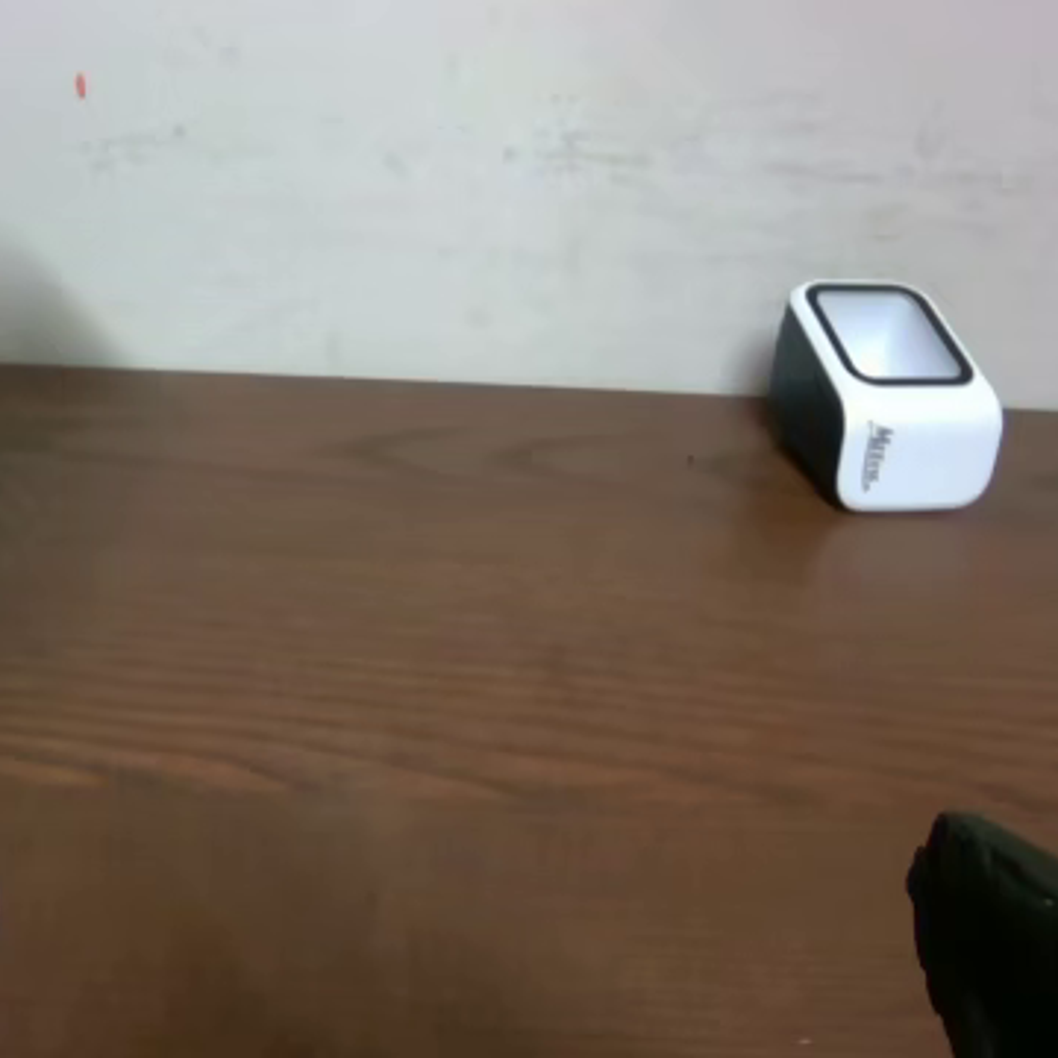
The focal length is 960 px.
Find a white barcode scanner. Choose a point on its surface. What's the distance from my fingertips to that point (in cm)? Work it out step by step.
Where the fingertips would meet: at (436, 868), depth ≈ 9.5 cm
White barcode scanner: at (886, 407), depth ≈ 47.2 cm
Ahead = object depth - fingertip depth = 47.2 - 9.5 = 37.7 cm
Right of the fingertips ≈ 21.9 cm
Down from the fingertips ≈ -9.5 cm
Distance = sqrt(ahead^2 + right^2 + down^2) = sqrt(37.7^2 + 21.9^2 + (-9.5)^2) = 44.6 cm
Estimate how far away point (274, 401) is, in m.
0.587
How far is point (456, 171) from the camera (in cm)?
55.5
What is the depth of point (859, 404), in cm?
47.3
